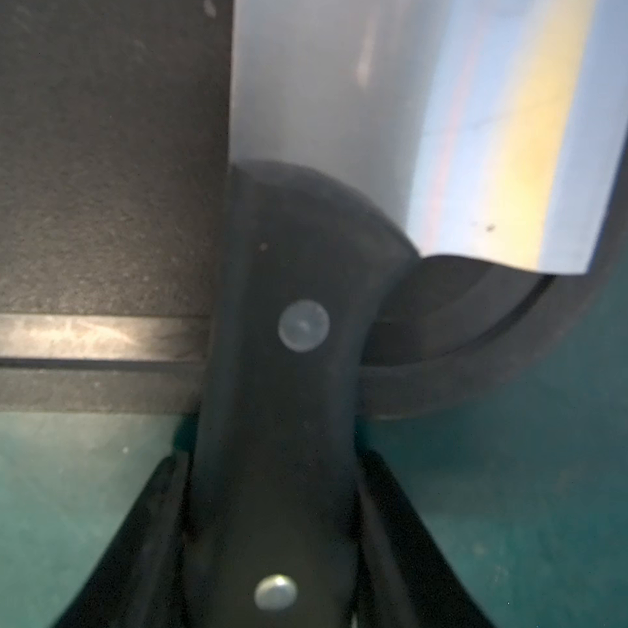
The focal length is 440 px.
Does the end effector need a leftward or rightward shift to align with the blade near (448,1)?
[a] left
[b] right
b

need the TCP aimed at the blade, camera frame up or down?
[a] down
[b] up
b

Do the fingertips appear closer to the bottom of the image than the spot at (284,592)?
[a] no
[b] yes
a

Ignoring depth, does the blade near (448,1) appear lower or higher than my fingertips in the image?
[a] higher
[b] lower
a

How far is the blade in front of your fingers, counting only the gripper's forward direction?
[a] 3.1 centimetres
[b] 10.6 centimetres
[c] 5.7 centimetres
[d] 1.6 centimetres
d

